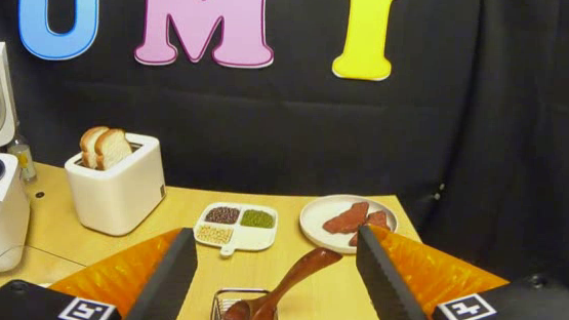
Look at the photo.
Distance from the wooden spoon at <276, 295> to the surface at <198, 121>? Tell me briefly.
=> Around 58.6 centimeters, point to point.
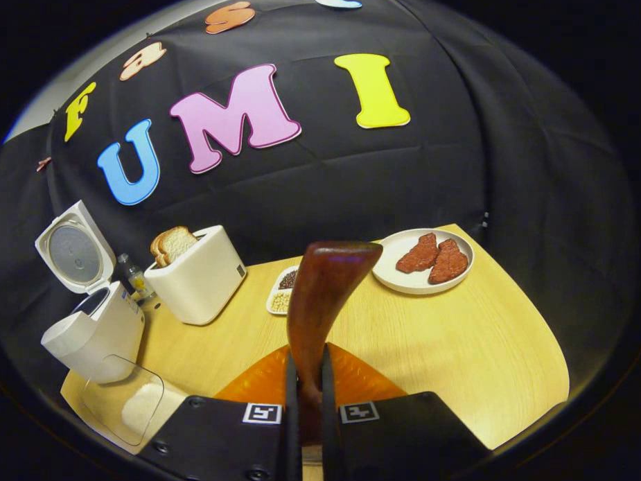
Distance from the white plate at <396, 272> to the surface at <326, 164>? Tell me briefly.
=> Around 36.7 centimeters, point to point.
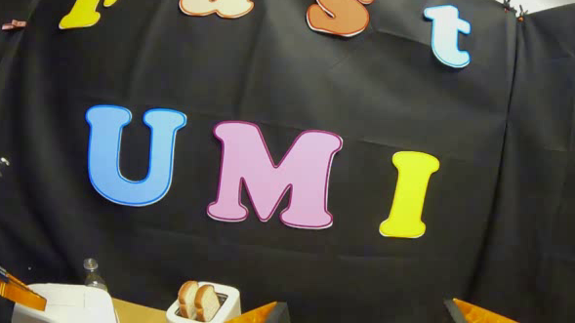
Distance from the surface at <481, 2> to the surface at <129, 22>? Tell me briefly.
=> Around 131.5 centimeters, point to point.
